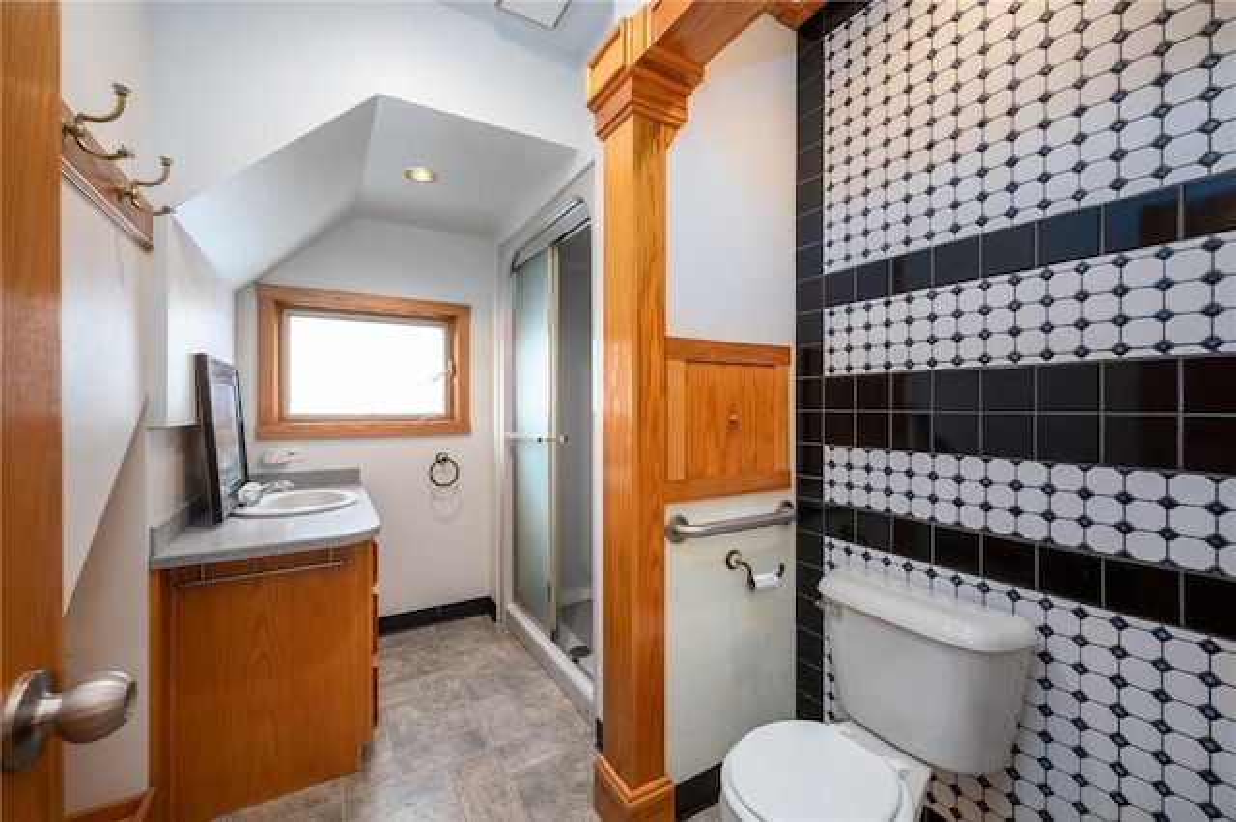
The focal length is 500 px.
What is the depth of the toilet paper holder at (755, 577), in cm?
155.6
